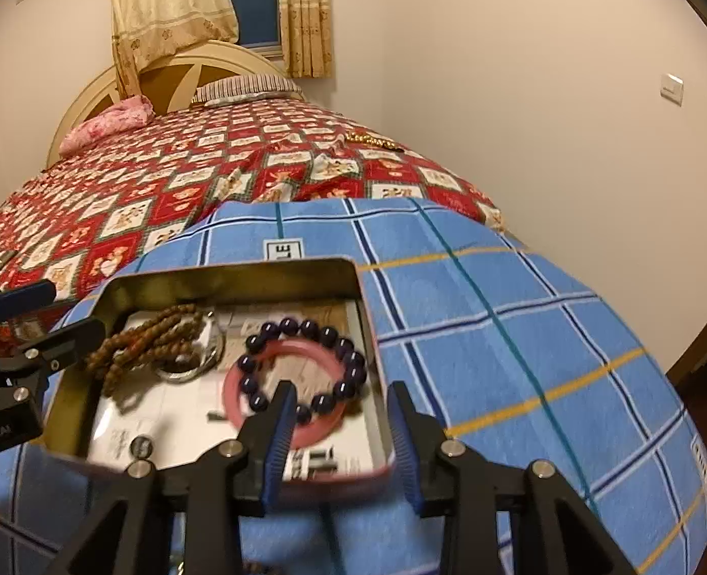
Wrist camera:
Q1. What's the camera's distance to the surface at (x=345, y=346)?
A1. 19.7cm

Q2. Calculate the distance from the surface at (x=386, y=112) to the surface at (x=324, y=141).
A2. 182.3cm

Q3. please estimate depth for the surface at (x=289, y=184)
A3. 40.5cm

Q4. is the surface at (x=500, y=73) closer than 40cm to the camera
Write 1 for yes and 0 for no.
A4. 0

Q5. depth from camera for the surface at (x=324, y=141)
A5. 64.4cm

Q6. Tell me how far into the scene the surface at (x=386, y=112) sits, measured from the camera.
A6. 212.0cm

